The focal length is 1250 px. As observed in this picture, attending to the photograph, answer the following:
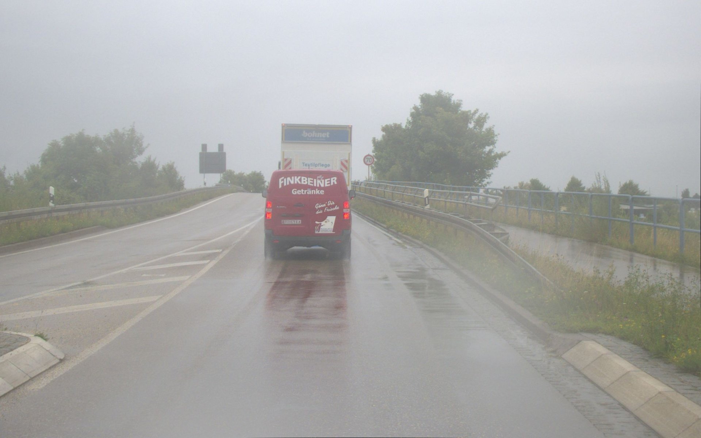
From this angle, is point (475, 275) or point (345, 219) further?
point (345, 219)

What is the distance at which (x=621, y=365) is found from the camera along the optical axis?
34.0 feet

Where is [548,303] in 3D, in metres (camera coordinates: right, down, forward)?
(2.48, 1.09, 15.45)

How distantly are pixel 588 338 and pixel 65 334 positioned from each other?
560 cm

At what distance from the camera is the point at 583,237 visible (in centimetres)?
3388

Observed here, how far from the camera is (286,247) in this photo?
25.6 meters

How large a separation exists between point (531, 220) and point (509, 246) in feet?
64.3

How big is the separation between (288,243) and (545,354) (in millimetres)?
13454

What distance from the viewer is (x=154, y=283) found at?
2082 cm

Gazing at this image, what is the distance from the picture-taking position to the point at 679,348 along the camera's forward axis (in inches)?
411

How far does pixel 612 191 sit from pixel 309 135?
15611 millimetres

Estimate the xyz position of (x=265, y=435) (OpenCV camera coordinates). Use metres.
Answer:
(-0.53, 1.41, 8.02)

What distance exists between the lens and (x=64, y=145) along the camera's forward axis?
64.0 m

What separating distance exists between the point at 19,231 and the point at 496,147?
154 ft

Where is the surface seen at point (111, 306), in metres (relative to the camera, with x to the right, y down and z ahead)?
(-3.17, 1.22, 16.76)

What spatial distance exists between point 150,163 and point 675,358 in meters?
70.0

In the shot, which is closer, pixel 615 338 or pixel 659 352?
pixel 659 352

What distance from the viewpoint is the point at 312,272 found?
25.6 metres

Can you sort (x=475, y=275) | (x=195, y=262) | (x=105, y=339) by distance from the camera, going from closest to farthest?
1. (x=105, y=339)
2. (x=475, y=275)
3. (x=195, y=262)

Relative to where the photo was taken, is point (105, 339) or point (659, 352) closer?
point (659, 352)

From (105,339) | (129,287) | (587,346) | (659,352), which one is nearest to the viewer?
(659,352)

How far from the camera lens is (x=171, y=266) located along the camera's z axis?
80.2 ft

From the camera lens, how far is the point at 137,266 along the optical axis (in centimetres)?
2449
